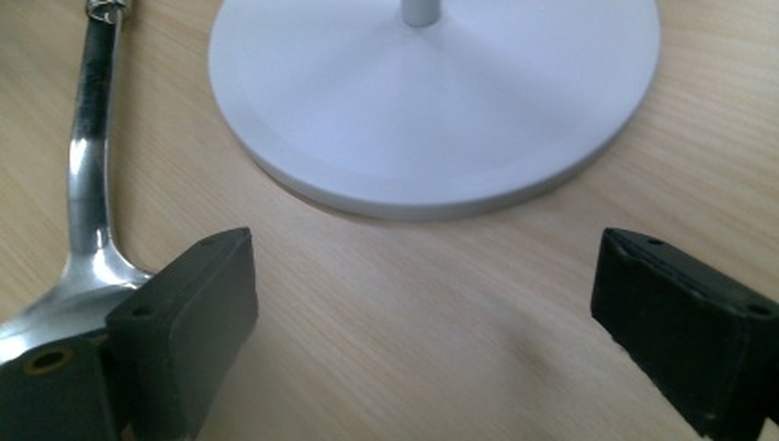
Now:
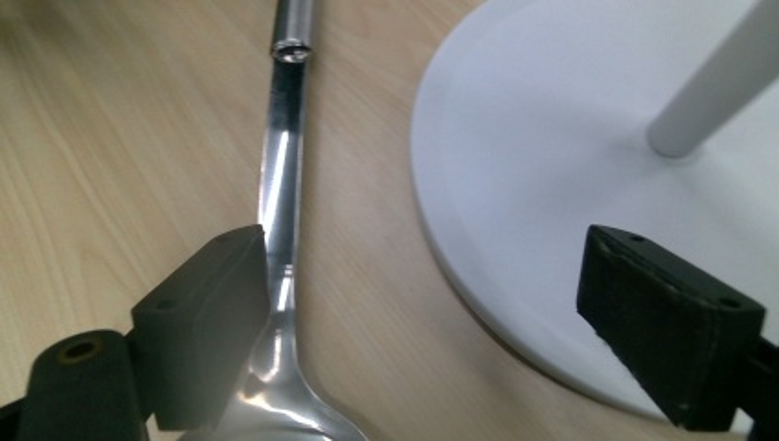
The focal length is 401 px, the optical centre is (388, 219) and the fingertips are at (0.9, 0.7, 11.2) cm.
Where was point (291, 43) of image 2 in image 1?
[104, 0]
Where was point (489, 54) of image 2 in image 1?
out of view
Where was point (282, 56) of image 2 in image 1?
[97, 15]
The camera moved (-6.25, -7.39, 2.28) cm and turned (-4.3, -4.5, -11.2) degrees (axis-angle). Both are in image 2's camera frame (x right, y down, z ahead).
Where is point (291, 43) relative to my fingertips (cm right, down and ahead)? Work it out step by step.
Same point in image 1: (104, 0)
Lens distortion: small
With the camera's turn undone = (104, 0) rotated by (4.3, 4.5, 11.2) degrees = (186, -78)
Shift in y = -78 - 43 = -121 px
Pixels from centre = -78 - 219 = -297 px
Depth = (focal length * move down - pixels from centre * move ahead) / shift = (401 * (-7.39) - (-297) * 2.28) / (-121) = (-2963.39 - (-677.16)) / (-121) = -2286.23 / (-121) = 18.9 cm
Right of the camera ≈ -4.6 cm
Down from the camera ≈ -8.4 cm
From the fingertips = (right, down, depth) - fingertips = (-4.6, -8.4, 18.9) - (0.9, 0.7, 11.2) = (-5.5, -9.1, 7.7) cm
Between the fingers? no
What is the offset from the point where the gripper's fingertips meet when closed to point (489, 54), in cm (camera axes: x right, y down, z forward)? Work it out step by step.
Same point in image 1: out of view, so can't triangulate
Depth ≈ 18.3 cm
Right of the camera = (x - centre x) * depth / focal length = (489 - 388) * 18.3 / 401 = 4.6 cm
Down from the camera = (y - centre y) * depth / focal length = (54 - 219) * 18.3 / 401 = -7.5 cm
From the fingertips = (right, down, depth) - fingertips = (4.6, -7.5, 18.3) - (0.9, 0.7, 11.2) = (3.7, -8.2, 7.1) cm
Between the fingers? no
